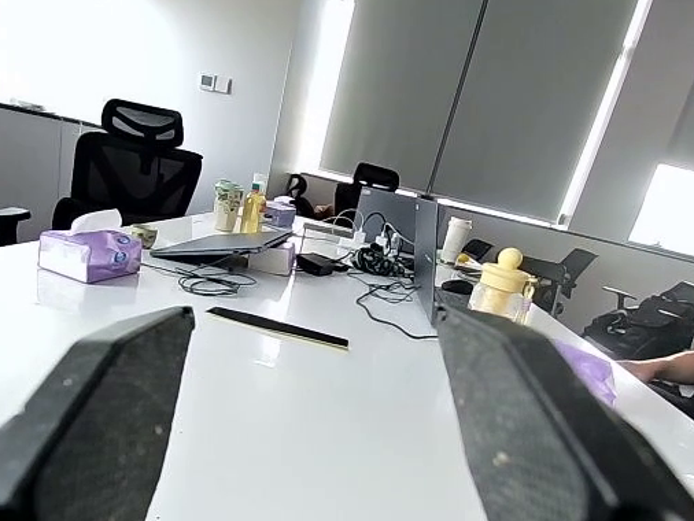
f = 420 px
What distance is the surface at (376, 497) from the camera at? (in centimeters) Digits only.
32.2

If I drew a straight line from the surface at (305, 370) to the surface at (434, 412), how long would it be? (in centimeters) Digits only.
16.0

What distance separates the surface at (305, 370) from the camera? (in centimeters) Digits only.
50.2

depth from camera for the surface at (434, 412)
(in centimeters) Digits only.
47.8

